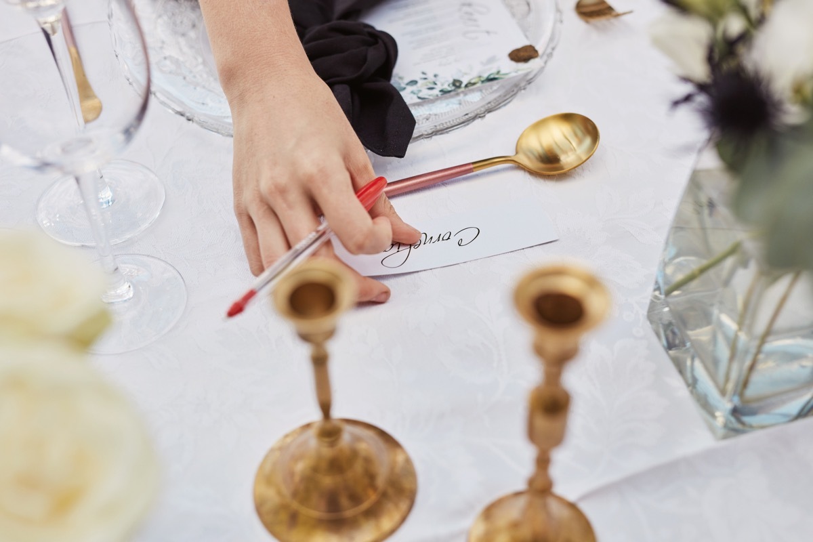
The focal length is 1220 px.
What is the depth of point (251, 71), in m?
0.810
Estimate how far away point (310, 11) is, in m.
0.911
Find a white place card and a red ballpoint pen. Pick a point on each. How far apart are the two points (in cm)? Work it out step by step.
White place card: pixel (459, 240), depth ≈ 78.0 cm
Red ballpoint pen: pixel (304, 248), depth ≈ 72.7 cm
Gap in the image plane ≈ 9.5 cm
Depth gap = 78.0 - 72.7 = 5.3 cm
Distance = √(gap in the image plane² + depth gap²) = √(9.5² + 5.3²) = 10.9 cm
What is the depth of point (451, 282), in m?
0.757
